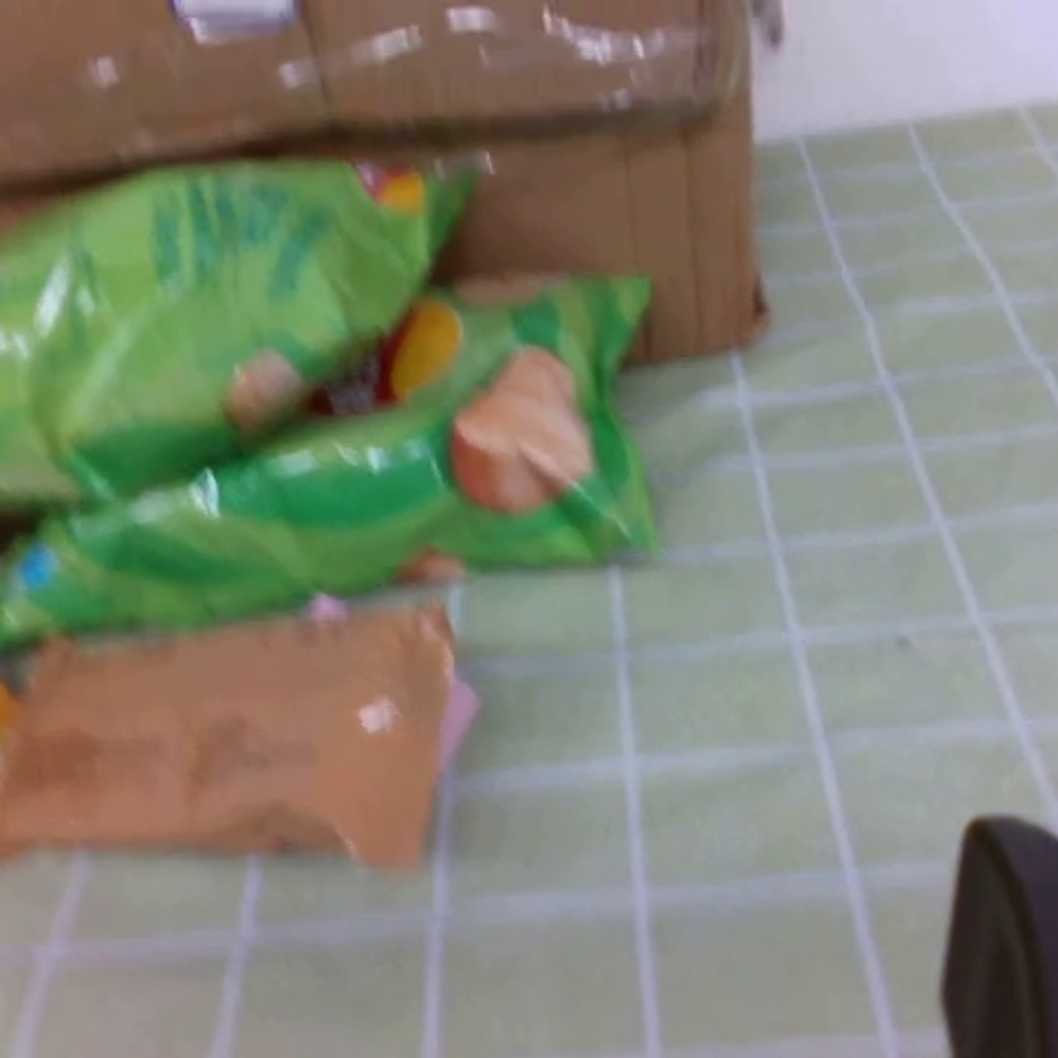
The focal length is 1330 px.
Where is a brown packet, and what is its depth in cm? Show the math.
Position in the image: (219, 739)
Edges: (212, 848), (213, 632)
Apparent size = √((213 - 212)² + (848 - 632)²) = 216 px
Real size ≈ 5.4 cm
Distance from the camera = focal length · real size / apparent size = 1330 · 5.4 / 216 = 33.3 cm
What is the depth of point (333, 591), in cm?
39.9
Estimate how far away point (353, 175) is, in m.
0.384
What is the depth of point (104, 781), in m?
0.331
